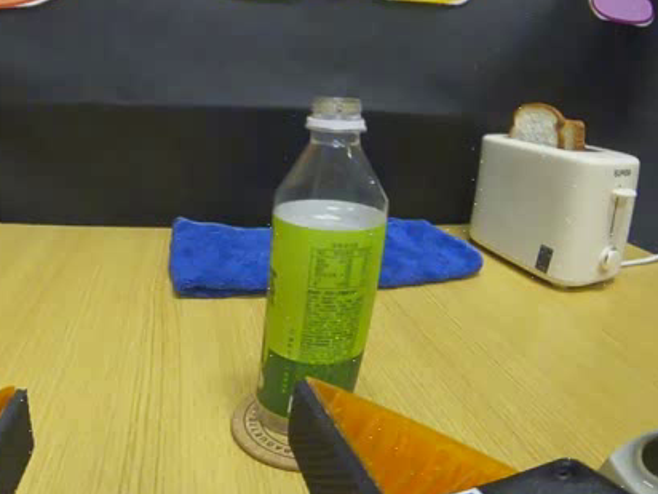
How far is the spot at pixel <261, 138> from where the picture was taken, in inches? 24.3 in
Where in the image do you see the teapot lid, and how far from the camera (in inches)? Not visible
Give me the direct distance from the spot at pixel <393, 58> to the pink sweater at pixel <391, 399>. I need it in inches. Pink sweater not found
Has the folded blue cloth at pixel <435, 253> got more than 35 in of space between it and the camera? No
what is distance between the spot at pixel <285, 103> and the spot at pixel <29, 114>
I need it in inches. 12.8 in
